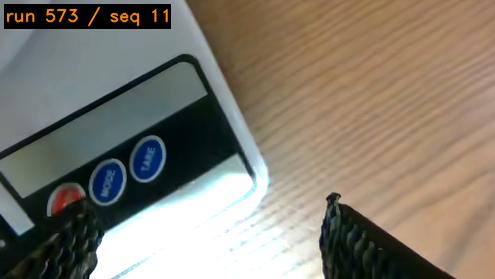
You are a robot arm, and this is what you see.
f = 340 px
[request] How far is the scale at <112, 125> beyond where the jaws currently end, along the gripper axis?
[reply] 1.9cm.
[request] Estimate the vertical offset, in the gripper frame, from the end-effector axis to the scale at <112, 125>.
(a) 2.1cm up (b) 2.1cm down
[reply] (a) 2.1cm up
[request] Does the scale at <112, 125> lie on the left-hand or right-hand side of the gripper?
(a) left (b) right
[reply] (a) left
